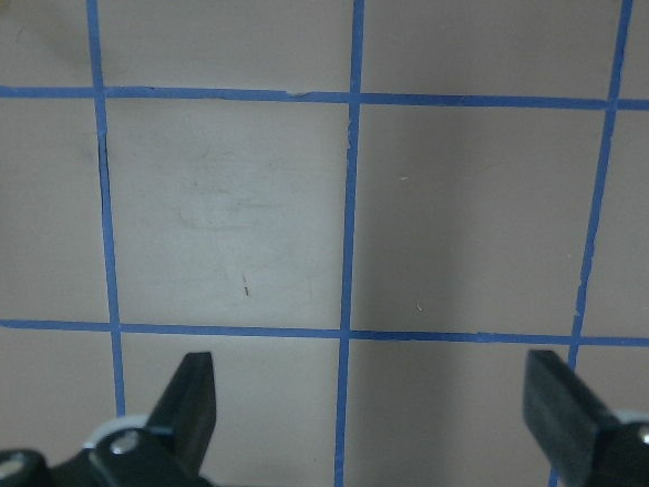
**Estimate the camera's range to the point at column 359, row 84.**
18.7 inches

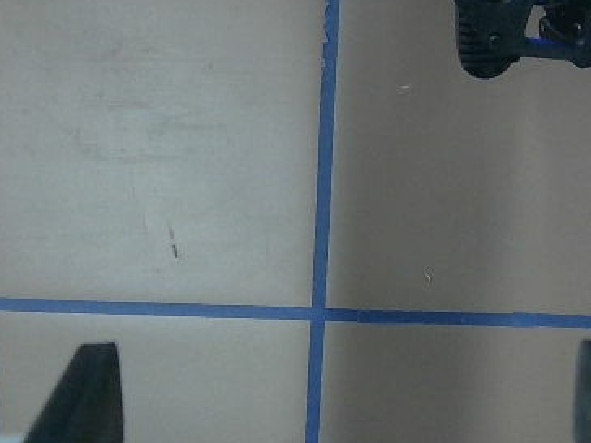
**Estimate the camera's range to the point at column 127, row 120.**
19.9 inches

